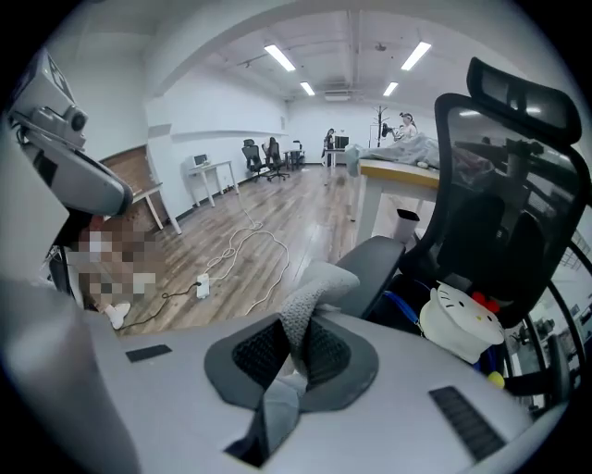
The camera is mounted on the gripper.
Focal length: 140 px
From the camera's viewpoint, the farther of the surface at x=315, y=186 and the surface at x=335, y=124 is the surface at x=335, y=124.
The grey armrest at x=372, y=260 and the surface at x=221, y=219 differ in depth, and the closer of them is the grey armrest at x=372, y=260.
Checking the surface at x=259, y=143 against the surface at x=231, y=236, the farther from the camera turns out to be the surface at x=259, y=143.
